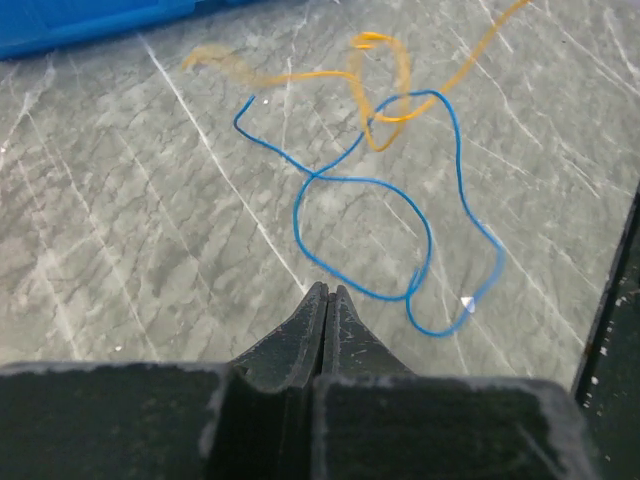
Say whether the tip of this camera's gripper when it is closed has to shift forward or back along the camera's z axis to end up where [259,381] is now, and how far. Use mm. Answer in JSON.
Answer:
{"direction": "back", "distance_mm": 78}

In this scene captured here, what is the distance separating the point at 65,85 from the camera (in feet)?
0.88

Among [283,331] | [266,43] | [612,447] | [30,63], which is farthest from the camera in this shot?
[266,43]

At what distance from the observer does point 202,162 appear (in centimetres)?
25.9

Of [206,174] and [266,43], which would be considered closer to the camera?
[206,174]

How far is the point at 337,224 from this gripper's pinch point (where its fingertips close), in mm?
109

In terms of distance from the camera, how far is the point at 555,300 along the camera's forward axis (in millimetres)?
256

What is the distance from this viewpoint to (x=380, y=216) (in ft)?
0.86

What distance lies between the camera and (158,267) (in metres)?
0.23

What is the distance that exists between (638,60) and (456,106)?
0.752ft

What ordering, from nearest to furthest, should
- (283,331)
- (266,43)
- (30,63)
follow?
(283,331) < (30,63) < (266,43)

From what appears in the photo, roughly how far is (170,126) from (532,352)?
9.90 inches

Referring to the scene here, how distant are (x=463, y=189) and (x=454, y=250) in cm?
4.8

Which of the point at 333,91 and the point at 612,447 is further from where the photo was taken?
the point at 333,91

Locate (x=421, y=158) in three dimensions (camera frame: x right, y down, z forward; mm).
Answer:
(69, -55, 289)

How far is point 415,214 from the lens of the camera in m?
0.27

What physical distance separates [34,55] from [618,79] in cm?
45.7

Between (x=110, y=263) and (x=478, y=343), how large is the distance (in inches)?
7.84

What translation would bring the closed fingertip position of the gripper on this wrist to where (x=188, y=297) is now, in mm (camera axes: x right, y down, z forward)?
(-70, 11, 72)

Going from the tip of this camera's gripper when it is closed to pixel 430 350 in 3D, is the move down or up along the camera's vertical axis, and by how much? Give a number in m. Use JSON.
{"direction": "down", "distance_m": 0.041}

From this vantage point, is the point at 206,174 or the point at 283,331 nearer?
the point at 283,331

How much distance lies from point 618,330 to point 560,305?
39 mm

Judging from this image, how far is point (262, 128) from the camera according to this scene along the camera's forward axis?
27.8 cm

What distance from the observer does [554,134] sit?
0.32m

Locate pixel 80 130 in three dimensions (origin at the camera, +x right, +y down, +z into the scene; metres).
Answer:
(-0.137, -0.063, 0.255)

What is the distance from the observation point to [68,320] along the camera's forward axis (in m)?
0.21

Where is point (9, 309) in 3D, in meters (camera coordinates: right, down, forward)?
(-0.142, 0.032, 0.206)
